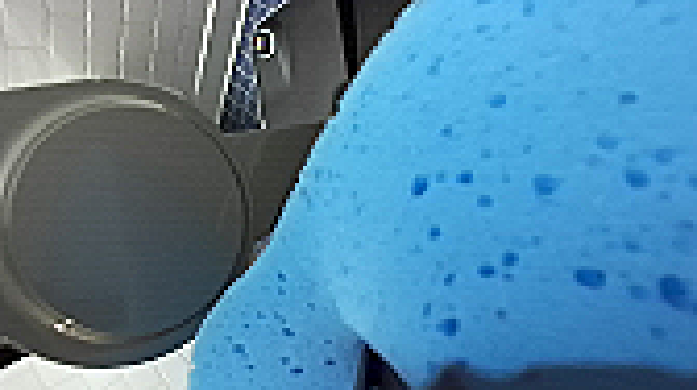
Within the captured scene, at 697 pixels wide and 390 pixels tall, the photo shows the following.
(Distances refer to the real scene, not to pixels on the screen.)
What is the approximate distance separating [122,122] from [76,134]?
0.019m

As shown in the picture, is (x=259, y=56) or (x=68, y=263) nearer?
(x=68, y=263)

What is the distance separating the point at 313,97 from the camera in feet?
2.119

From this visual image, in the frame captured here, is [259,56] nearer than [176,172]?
No

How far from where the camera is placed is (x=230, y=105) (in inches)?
47.50

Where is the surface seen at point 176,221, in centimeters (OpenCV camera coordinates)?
(-8.4, 1.2, 18.7)

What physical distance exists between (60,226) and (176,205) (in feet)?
0.161

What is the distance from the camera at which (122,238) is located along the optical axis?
169 millimetres

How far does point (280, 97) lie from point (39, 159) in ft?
1.913

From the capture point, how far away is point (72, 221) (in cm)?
15.6

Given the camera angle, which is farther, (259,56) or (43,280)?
(259,56)

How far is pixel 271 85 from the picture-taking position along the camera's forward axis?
2.332ft

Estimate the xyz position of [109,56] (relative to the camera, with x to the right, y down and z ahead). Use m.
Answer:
(-0.630, -0.393, 0.993)

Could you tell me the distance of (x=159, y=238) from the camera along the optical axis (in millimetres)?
182

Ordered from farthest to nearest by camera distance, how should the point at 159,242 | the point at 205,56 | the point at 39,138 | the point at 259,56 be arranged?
1. the point at 205,56
2. the point at 259,56
3. the point at 159,242
4. the point at 39,138

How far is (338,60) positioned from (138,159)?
490 mm

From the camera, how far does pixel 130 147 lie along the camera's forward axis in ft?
0.555

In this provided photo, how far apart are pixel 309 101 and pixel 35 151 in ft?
1.761

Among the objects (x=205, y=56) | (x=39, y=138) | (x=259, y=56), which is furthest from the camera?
(x=205, y=56)

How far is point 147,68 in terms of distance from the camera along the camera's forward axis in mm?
1072

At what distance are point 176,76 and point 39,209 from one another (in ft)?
3.729

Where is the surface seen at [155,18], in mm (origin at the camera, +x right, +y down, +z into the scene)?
(-537, -527, 1057)

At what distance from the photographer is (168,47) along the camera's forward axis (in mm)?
1103
